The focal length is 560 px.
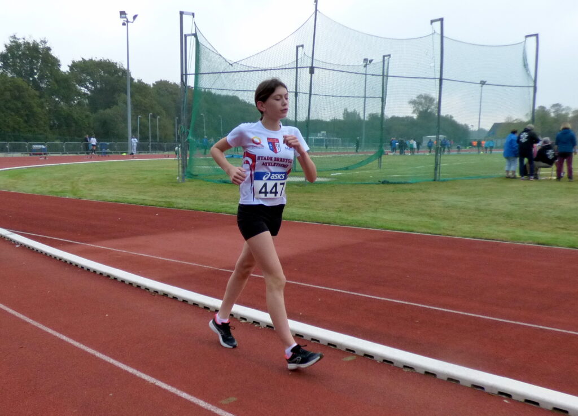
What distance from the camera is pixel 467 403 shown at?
3.46m

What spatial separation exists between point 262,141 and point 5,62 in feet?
275

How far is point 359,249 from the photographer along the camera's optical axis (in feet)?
27.5

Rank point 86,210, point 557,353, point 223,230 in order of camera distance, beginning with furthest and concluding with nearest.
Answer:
point 86,210 > point 223,230 > point 557,353

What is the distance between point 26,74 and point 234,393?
83459 mm

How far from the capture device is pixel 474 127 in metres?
20.7

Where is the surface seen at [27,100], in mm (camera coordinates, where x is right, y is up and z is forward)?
(-31917, 13153, 67812)

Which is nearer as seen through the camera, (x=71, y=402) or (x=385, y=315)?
(x=71, y=402)

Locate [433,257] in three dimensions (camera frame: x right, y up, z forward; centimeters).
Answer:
(203, -69, 779)

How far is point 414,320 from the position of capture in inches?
199

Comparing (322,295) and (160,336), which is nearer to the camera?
(160,336)

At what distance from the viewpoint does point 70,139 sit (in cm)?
6272

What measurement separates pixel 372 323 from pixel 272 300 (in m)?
1.45

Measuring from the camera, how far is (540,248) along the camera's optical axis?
843cm

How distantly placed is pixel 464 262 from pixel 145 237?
5261 millimetres

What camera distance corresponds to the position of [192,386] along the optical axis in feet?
12.2

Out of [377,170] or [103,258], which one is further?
[377,170]

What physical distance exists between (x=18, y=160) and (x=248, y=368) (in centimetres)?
4084

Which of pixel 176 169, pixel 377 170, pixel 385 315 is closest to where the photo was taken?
pixel 385 315

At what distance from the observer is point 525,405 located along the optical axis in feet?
11.3

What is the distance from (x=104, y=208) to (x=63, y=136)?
6508cm

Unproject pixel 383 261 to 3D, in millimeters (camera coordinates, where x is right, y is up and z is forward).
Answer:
(1281, -727, 7531)

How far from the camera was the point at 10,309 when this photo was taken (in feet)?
17.9
